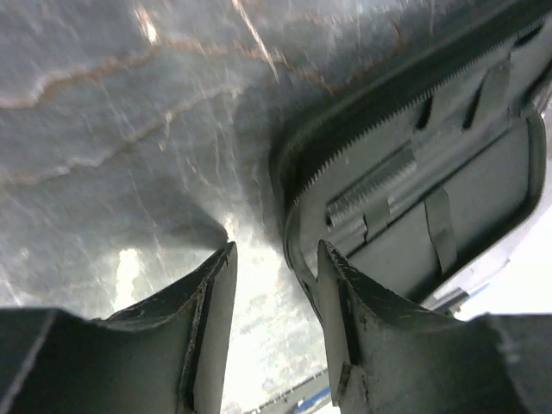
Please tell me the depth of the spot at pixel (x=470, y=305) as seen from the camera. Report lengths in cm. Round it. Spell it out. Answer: seventy-six centimetres
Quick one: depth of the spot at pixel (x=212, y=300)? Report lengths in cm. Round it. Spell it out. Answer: nine centimetres
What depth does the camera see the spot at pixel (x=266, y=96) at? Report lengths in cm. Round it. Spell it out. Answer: twelve centimetres
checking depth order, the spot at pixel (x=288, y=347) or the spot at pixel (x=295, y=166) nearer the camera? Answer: the spot at pixel (x=295, y=166)
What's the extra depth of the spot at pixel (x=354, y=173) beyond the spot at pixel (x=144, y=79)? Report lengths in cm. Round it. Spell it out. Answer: six centimetres
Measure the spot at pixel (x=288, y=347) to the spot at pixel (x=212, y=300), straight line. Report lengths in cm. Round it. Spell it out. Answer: twenty centimetres
